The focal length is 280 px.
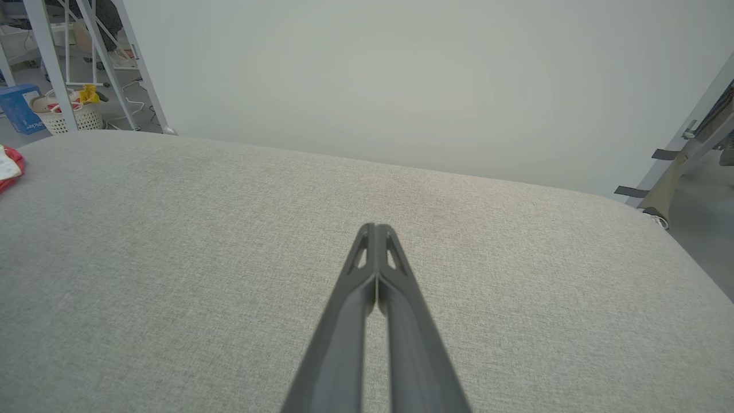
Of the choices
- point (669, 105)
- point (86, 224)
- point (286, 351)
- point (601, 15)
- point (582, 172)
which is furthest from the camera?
point (582, 172)

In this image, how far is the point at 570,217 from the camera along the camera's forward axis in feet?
1.221

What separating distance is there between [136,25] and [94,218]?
1.943 feet

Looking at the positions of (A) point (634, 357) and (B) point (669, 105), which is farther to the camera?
(B) point (669, 105)

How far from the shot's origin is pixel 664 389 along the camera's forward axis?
20.5 centimetres

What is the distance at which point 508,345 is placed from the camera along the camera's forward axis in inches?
8.84

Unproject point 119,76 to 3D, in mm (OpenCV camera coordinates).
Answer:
(-1878, -986, 2079)

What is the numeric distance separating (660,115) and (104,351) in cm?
83.5

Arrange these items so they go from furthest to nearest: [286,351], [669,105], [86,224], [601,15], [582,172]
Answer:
1. [582,172]
2. [669,105]
3. [601,15]
4. [86,224]
5. [286,351]

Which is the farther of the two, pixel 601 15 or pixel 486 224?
pixel 601 15

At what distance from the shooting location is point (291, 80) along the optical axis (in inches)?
24.58

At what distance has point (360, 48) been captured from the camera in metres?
0.552

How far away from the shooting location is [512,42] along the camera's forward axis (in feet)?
1.592

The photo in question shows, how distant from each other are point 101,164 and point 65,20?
2394 millimetres

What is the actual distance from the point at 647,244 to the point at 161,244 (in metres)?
0.566

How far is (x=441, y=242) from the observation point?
0.311m

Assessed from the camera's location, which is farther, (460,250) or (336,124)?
(336,124)

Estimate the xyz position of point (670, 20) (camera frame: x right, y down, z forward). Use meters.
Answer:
(0.476, -0.290, 0.409)

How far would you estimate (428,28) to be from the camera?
504mm

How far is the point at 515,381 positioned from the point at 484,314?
5.4cm

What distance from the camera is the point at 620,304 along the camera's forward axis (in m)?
0.264

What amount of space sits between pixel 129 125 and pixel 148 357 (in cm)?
163.7

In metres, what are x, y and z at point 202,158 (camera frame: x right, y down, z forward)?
(-0.250, -0.072, 0.431)
